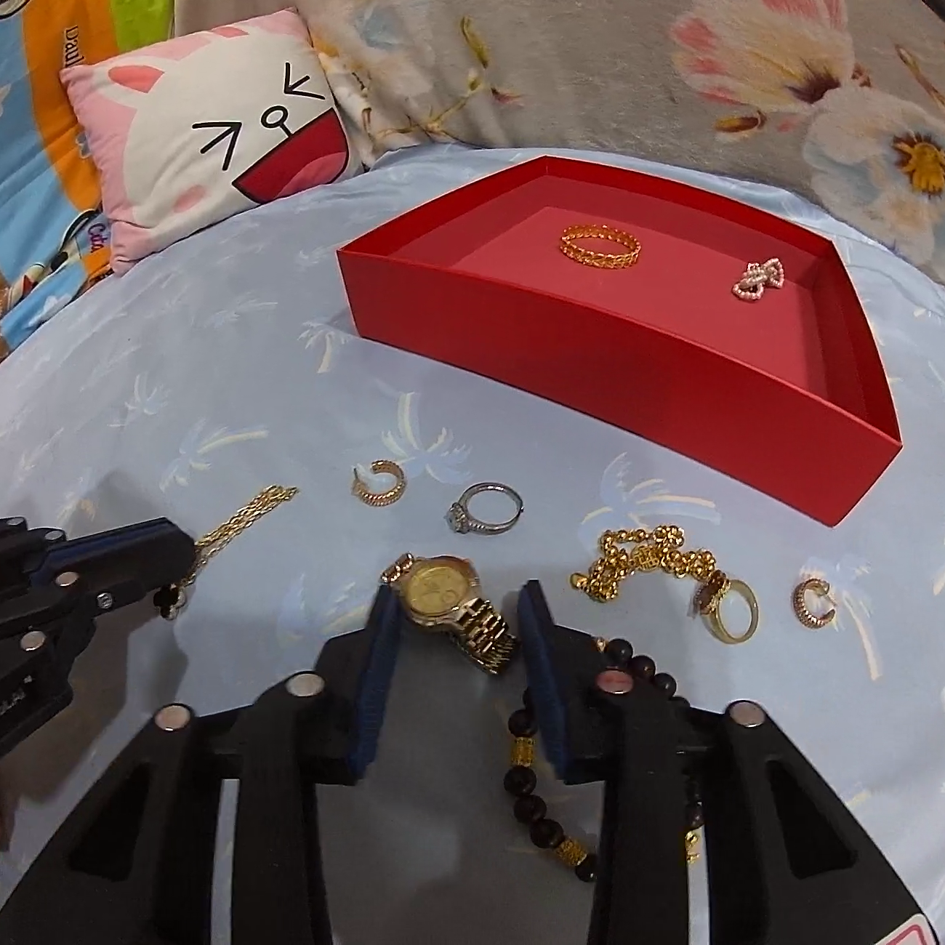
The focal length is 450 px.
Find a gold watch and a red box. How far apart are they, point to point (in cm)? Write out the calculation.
Gold watch: pixel (439, 589), depth ≈ 11.8 cm
Red box: pixel (774, 392), depth ≈ 11.4 cm
Difference across the image ≈ 11.9 cm
Depth difference = 11.8 − 11.4 = 0.4 cm
Total distance = √(difference across the image² + depth difference²) = √(11.9² + 0.4²) = 11.9 cm
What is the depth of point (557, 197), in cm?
31.3
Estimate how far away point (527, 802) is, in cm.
8.9
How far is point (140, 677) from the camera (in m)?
0.11
